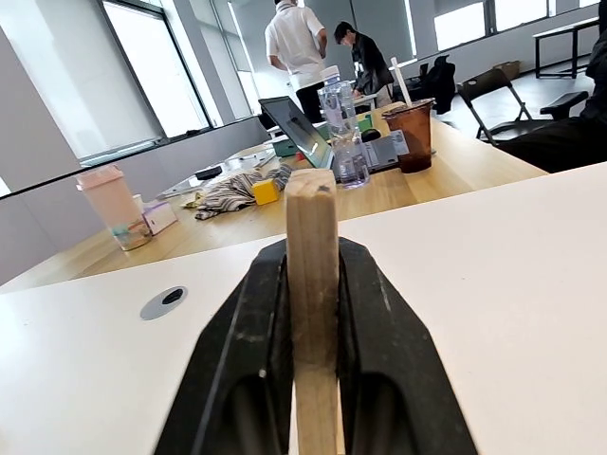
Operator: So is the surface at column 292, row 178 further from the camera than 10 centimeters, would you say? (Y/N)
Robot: N
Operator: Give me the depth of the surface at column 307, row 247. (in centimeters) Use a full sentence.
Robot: The depth of the surface at column 307, row 247 is 7.2 centimeters.
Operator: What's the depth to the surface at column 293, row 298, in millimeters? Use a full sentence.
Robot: From where the picture was taken, the surface at column 293, row 298 is about 75 millimeters away.
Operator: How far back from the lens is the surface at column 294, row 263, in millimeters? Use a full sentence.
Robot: From where the picture was taken, the surface at column 294, row 263 is about 73 millimeters away.
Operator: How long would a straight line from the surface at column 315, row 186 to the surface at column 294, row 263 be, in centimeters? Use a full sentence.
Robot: From the surface at column 315, row 186 to the surface at column 294, row 263 it is 2.0 centimeters.
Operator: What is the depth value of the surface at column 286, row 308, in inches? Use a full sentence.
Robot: In this image, the depth of the surface at column 286, row 308 is roughly 2.8 inches.
